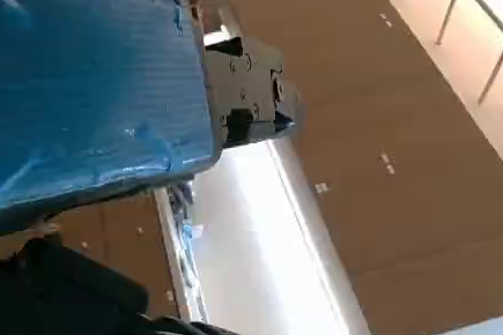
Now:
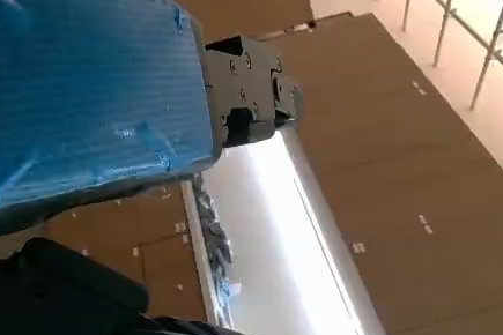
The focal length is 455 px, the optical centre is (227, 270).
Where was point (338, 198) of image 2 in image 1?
[301, 136]
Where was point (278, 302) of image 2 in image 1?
[240, 243]
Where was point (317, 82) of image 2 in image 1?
[281, 11]
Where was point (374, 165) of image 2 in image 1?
[338, 102]
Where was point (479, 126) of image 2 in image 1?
[445, 63]
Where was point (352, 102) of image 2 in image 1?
[317, 33]
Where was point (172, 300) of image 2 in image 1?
[133, 249]
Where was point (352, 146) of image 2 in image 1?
[316, 81]
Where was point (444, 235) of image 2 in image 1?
[406, 175]
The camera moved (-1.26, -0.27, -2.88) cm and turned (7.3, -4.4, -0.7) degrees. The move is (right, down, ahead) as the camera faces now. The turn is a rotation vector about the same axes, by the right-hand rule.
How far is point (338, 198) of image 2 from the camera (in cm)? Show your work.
Match in image 1: (301, 136)
Lens distortion: small
Corrected for the turn = (301, 136) rotated by (-7.3, 4.4, 0.7) degrees = (336, 197)
Shift in x = 336 - 338 = -2 px, too small to triangulate
Depth by eye ~ 225.1 cm
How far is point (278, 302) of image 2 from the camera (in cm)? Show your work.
Match in image 1: (240, 243)
Lens distortion: small
Corrected for the turn = (240, 243) rotated by (-7.3, 4.4, 0.7) degrees = (275, 301)
Shift in x = 275 - 278 = -3 px, too small to triangulate
Depth by eye ~ 225.0 cm
